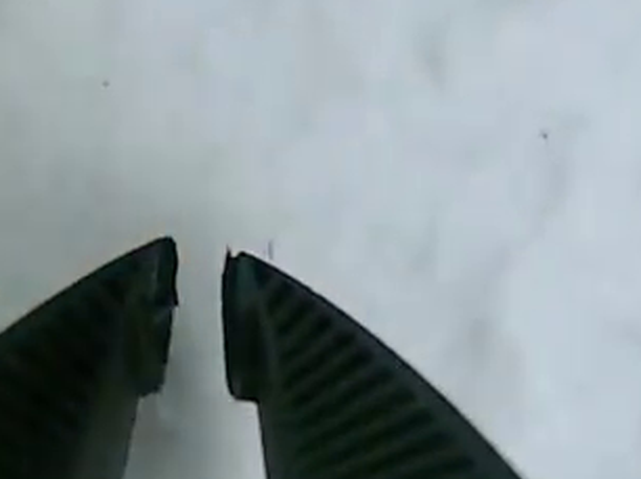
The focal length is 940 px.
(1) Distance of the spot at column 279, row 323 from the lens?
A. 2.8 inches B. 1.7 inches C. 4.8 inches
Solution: C
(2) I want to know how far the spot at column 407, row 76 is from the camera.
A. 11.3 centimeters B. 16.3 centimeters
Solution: B
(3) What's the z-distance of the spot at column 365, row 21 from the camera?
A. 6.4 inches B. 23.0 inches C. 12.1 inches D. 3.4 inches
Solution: A
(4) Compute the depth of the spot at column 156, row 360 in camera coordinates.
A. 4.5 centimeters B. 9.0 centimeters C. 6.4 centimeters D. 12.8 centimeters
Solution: D
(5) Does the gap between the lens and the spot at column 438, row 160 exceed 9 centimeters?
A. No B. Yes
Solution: B
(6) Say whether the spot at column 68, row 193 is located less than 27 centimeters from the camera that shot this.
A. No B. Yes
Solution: B
